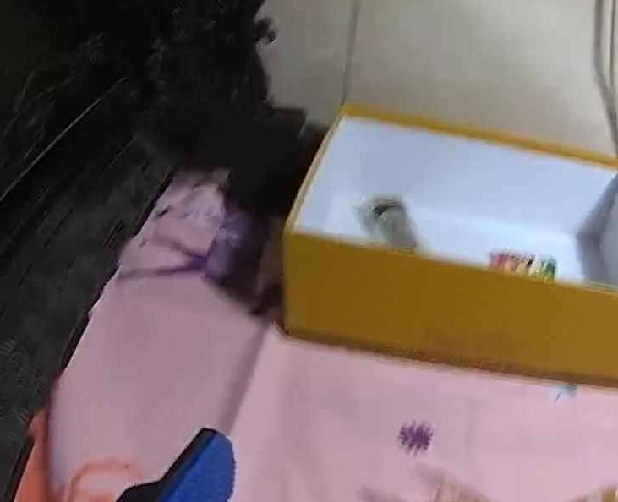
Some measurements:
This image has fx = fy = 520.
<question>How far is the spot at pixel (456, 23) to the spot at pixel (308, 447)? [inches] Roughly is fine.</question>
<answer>17 in.</answer>
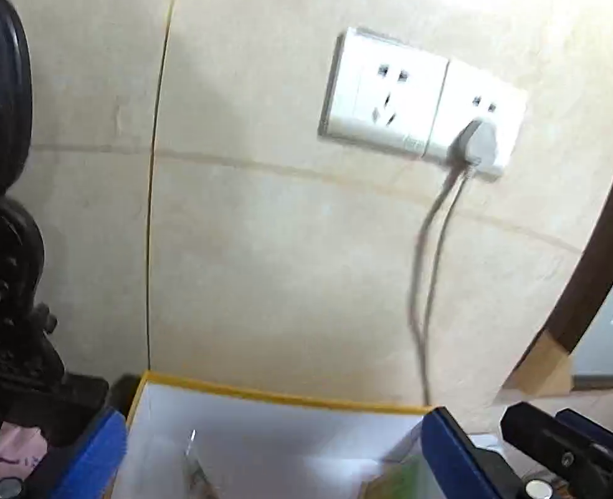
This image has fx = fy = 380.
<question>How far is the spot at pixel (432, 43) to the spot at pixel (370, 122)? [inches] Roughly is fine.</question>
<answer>3 in.</answer>
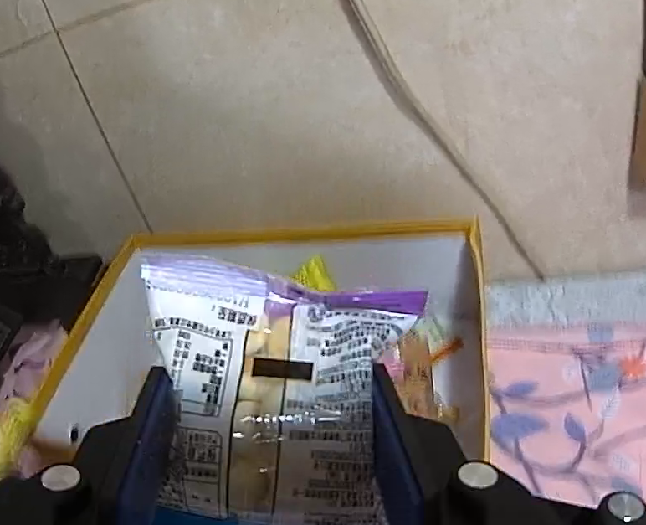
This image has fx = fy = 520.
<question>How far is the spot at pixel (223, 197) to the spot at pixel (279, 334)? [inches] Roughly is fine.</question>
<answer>15 in.</answer>
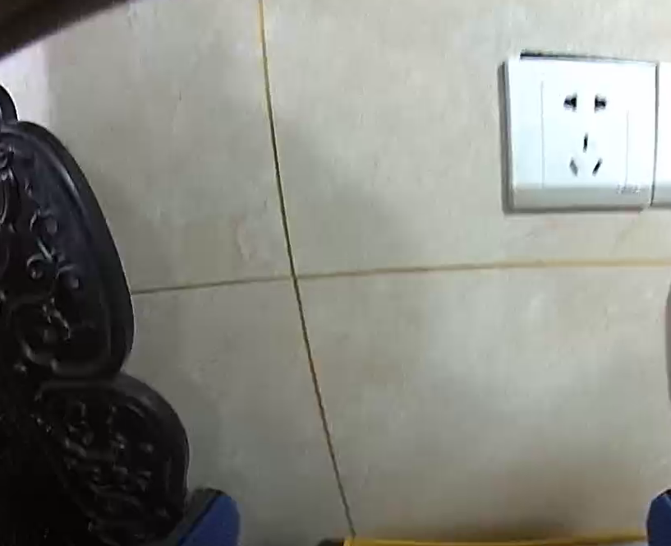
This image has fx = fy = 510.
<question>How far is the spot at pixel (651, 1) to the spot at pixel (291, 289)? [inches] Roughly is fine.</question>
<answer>11 in.</answer>
